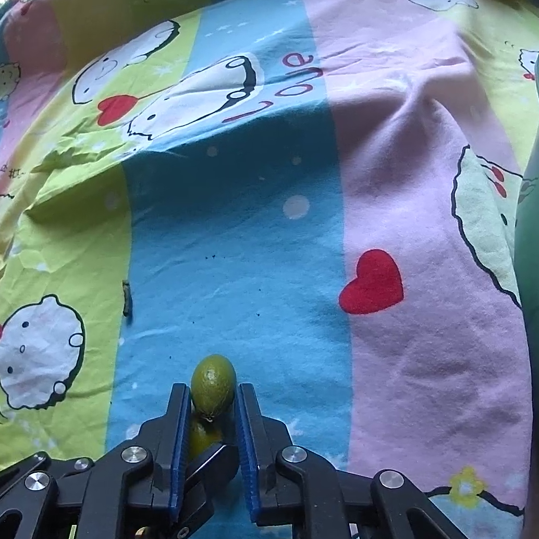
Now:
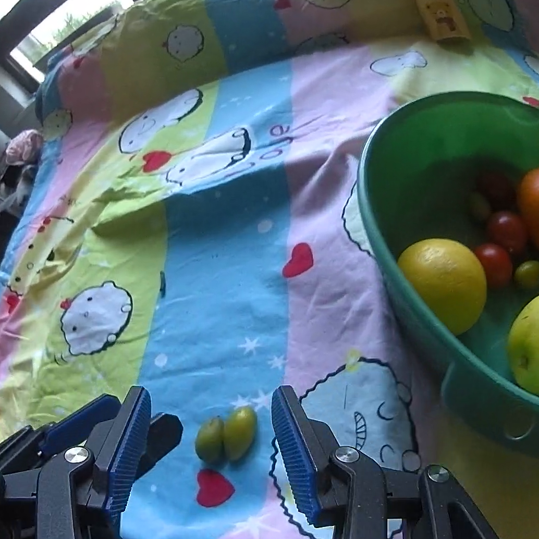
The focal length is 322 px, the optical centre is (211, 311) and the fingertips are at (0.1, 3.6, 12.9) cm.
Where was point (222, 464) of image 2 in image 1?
out of view
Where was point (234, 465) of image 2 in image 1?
out of view
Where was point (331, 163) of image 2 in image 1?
[413, 111]
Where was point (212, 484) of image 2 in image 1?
out of view
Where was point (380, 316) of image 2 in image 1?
[529, 431]
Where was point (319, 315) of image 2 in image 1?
[411, 394]
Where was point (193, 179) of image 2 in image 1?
[168, 129]
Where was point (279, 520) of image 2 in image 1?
out of view
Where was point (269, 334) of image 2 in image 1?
[317, 414]
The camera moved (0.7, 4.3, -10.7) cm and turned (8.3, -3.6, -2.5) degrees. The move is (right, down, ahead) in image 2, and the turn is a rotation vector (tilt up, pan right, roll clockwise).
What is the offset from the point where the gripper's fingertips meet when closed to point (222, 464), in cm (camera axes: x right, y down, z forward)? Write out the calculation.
Same point in image 1: out of view, so can't triangulate
Depth by eye ~ 18.3 cm
Right of the camera ~ 0.7 cm
Down from the camera ~ 9.5 cm
Offset = (right, down, depth) - fingertips = (0.7, 9.5, 18.3) - (0.1, 3.6, 12.9) = (0.6, 5.9, 5.4) cm
If I closed now, would that point be between the fingertips? no
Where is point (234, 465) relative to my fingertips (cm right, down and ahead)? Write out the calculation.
Same point in image 1: out of view, so can't triangulate
Depth by eye ~ 18.0 cm
Right of the camera ~ 1.4 cm
Down from the camera ~ 9.4 cm
Offset = (right, down, depth) - fingertips = (1.4, 9.4, 18.0) - (0.1, 3.6, 12.9) = (1.3, 5.8, 5.1) cm
If I closed now, would that point be between the fingertips? no
